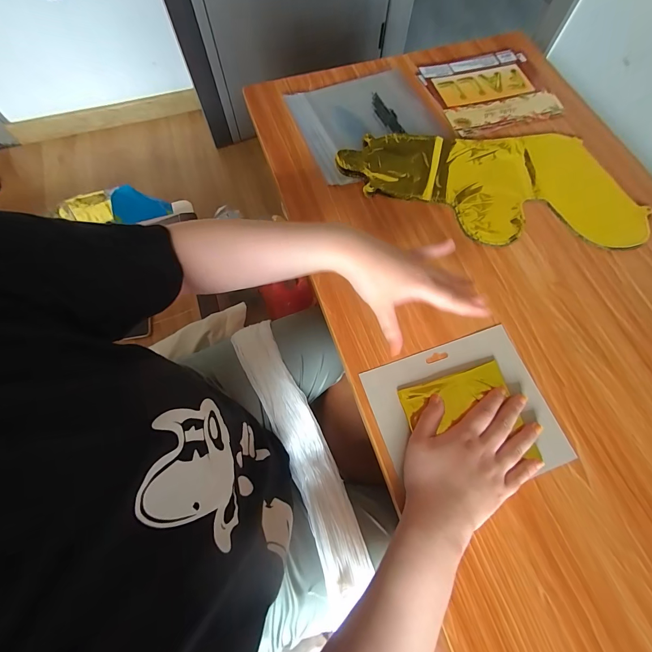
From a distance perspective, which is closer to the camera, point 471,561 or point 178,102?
point 471,561

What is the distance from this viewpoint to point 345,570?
18.11 inches

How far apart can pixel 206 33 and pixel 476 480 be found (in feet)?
5.967

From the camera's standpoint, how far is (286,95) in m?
0.526

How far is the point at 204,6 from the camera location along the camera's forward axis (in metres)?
1.220

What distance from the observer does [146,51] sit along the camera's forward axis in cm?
130.7

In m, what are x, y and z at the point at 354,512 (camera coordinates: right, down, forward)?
(0.047, 0.301, 0.518)

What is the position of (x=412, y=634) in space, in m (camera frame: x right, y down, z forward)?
(0.067, 0.238, 0.247)

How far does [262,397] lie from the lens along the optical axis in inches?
21.77

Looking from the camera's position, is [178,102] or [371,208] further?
[178,102]

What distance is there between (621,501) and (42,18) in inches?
78.59

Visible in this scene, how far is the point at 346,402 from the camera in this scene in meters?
0.641

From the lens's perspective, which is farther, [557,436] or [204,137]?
[204,137]

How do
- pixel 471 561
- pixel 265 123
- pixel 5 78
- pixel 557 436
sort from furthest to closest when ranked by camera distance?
1. pixel 5 78
2. pixel 265 123
3. pixel 557 436
4. pixel 471 561

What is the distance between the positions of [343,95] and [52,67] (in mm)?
1486

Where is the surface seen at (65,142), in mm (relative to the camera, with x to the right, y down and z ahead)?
(-1205, -853, 1500)

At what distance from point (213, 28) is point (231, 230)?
1.498 m

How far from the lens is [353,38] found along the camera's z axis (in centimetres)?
142.2

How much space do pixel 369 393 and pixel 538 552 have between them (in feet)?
0.729

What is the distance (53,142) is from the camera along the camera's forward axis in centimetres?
148.4

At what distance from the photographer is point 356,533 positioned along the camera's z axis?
1.615ft

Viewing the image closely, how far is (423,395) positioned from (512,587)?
191mm

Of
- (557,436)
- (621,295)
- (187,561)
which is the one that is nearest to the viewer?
(187,561)
